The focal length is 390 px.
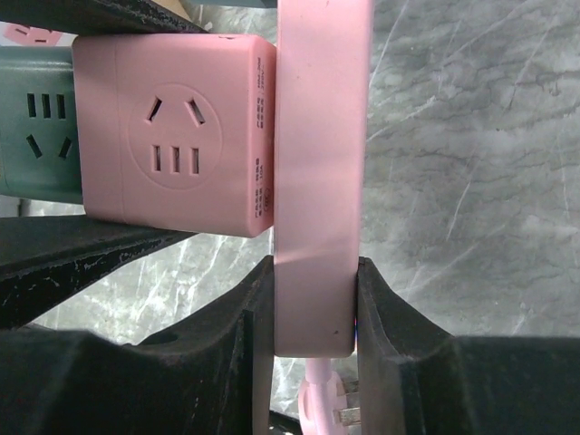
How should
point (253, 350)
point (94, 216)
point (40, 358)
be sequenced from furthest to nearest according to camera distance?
1. point (94, 216)
2. point (253, 350)
3. point (40, 358)

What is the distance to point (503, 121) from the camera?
0.602ft

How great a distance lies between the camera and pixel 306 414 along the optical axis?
0.184m

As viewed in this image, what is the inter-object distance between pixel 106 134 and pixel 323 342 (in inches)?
3.68

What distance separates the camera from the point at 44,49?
0.139 m

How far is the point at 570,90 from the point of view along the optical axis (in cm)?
16.8

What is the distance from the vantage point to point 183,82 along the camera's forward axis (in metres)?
0.115

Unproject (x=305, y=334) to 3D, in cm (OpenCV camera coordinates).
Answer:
(0.6, 3.8, 12.9)

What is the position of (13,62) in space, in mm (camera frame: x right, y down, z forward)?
(-89, -50, 137)

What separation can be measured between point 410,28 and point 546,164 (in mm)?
104

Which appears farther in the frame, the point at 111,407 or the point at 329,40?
the point at 329,40

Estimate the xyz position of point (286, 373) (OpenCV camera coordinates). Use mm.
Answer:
(-1, 97, 245)

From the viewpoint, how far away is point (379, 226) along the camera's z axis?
0.217 metres

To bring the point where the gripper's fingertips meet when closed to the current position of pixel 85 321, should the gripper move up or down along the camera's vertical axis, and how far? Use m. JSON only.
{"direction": "down", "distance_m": 0.070}

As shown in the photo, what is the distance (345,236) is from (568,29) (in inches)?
6.10

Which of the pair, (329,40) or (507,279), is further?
(507,279)

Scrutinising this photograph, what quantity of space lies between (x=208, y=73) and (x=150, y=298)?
9.40 inches

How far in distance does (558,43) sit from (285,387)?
0.788ft

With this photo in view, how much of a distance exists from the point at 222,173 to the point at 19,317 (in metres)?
0.061

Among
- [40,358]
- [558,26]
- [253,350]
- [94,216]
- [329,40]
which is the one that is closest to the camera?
[40,358]

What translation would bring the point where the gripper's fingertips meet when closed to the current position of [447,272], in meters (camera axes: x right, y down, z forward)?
(0.070, 0.010, 0.047)

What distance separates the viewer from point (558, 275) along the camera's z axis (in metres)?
0.168

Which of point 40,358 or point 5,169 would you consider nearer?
point 40,358

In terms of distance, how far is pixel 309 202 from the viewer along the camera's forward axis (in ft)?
0.396

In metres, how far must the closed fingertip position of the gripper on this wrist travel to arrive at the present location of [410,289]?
0.081

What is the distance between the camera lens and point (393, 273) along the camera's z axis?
0.692 feet

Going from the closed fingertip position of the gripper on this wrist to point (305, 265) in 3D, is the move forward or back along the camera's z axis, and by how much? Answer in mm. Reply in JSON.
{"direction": "back", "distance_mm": 25}
